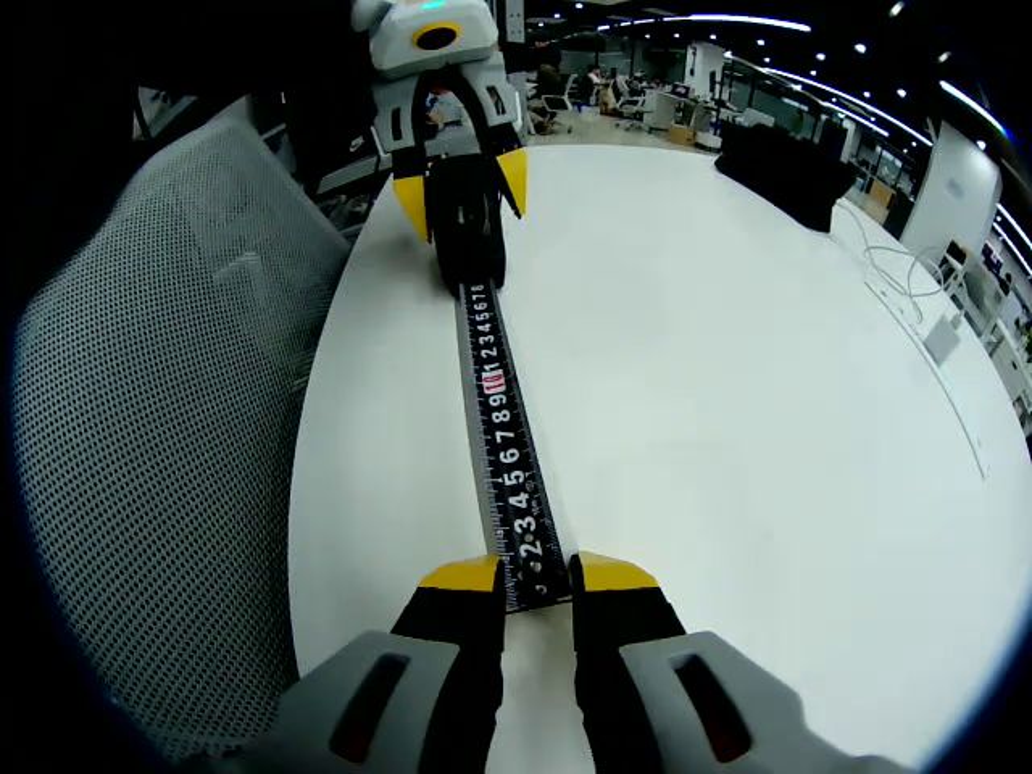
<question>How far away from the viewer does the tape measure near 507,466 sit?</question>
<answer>The camera is separated from the tape measure near 507,466 by 0.139 metres.</answer>
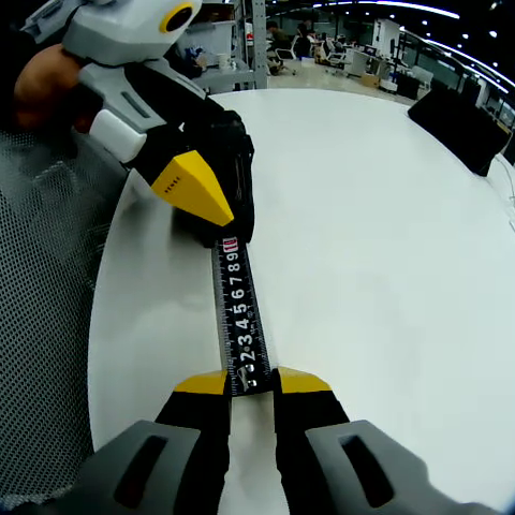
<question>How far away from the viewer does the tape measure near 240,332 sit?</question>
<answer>The camera is separated from the tape measure near 240,332 by 0.124 metres.</answer>
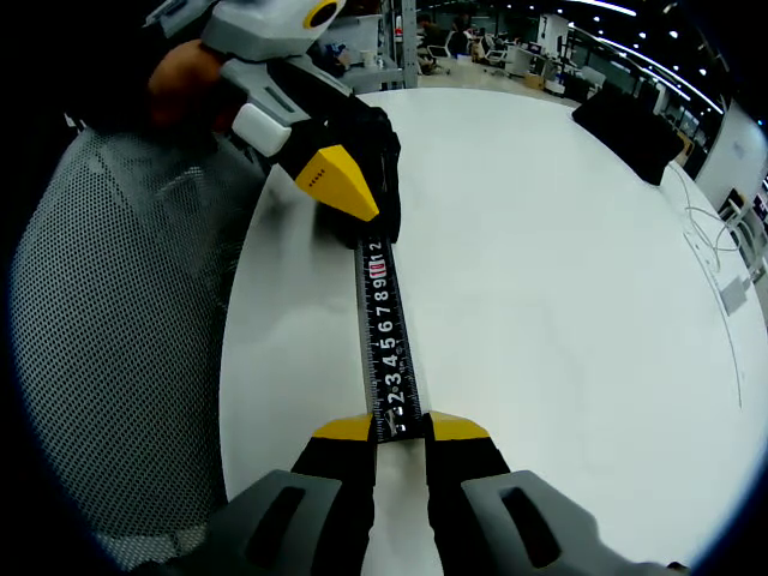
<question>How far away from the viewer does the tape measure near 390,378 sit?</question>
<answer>The camera is separated from the tape measure near 390,378 by 0.122 metres.</answer>
